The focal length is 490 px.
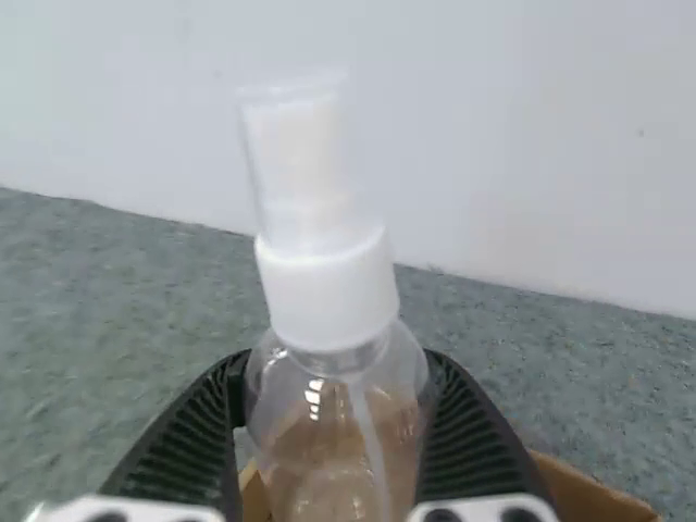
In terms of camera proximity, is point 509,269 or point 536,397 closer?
point 536,397

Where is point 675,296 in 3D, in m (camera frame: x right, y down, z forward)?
(0.236, 0.026, 0.366)

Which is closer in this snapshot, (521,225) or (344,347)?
(344,347)

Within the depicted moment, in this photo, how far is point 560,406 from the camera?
0.301m

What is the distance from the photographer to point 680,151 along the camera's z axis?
30.5cm

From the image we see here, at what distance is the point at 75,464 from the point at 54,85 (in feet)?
0.933

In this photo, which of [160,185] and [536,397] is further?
[160,185]

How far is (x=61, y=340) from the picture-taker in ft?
1.023

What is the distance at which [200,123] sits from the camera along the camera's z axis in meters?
0.367

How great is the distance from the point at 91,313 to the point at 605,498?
316mm

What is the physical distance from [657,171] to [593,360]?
130 mm

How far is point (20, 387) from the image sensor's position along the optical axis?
283 mm

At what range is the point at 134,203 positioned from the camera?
430mm

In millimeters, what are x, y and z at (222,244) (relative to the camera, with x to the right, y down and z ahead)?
(-111, -14, 399)

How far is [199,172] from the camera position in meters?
0.395

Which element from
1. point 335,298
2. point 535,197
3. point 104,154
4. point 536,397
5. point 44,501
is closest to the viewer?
point 335,298

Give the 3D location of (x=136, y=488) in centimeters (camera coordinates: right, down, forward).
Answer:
(-3.3, 3.4, 7.4)

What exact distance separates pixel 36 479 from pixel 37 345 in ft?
0.310

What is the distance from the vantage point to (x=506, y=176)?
34.0 centimetres

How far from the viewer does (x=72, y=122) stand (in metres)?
0.394

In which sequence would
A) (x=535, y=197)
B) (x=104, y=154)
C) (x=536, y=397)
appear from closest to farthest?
1. (x=536, y=397)
2. (x=535, y=197)
3. (x=104, y=154)

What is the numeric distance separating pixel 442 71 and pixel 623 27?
0.333 ft

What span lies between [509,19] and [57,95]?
0.336 metres
